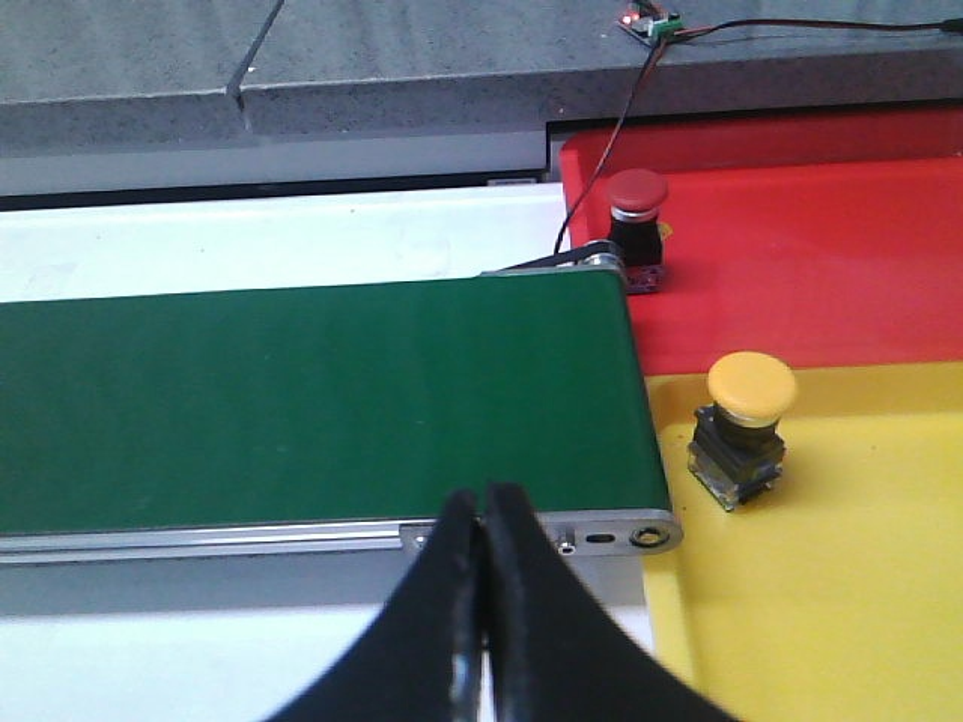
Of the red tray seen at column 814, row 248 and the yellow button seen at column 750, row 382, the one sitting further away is the red tray.
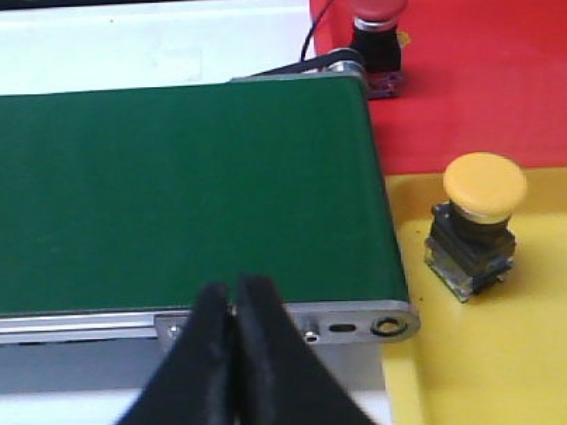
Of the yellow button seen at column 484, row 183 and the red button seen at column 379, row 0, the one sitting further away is the red button.
